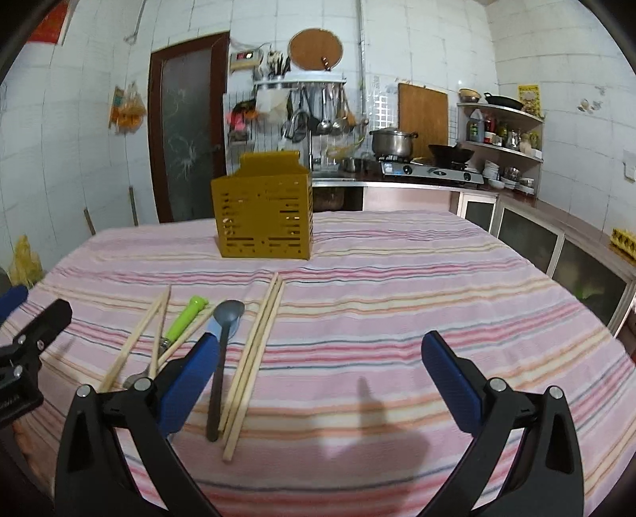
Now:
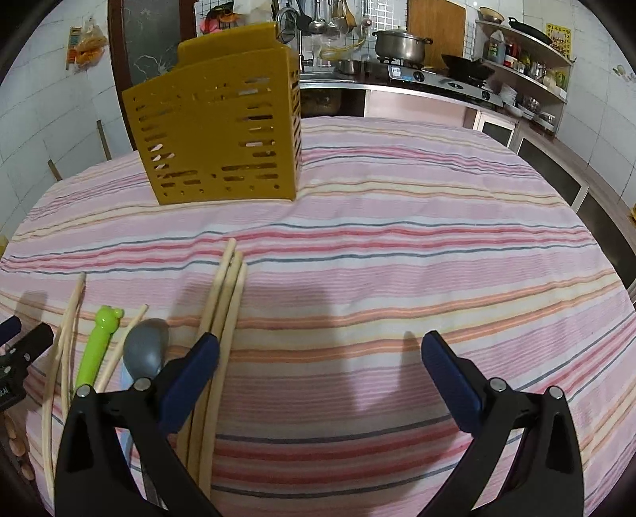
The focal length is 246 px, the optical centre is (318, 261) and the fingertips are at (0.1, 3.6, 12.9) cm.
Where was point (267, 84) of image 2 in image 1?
[296, 194]
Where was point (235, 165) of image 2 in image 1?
[276, 237]
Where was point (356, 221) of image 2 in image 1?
[342, 267]
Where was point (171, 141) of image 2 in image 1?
[239, 218]
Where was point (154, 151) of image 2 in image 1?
[225, 222]
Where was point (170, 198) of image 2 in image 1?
[231, 253]
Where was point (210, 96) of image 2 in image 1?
[264, 196]
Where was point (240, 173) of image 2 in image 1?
[279, 242]
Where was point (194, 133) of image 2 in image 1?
[254, 215]
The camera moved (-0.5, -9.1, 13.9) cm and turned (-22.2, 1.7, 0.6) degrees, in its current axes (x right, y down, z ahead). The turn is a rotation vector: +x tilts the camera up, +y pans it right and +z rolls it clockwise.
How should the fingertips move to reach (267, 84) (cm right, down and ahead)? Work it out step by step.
In image 1: (296, 194)
Lens distortion: too large to triangulate
Depth ≈ 13.7 cm
Right of the camera ≈ -3.6 cm
Down from the camera ≈ -12.4 cm
Offset = (right, down, depth) - fingertips = (-3.6, -12.4, 13.7) - (0.1, 3.6, 12.9) = (-3.7, -16.0, 0.8) cm
Between the fingers? no
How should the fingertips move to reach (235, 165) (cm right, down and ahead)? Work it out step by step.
In image 1: (276, 237)
Lens distortion: too large to triangulate
Depth ≈ 18.6 cm
Right of the camera ≈ -6.9 cm
Down from the camera ≈ -8.0 cm
Offset = (right, down, depth) - fingertips = (-6.9, -8.0, 18.6) - (0.1, 3.6, 12.9) = (-7.0, -11.6, 5.7) cm
Between the fingers? no
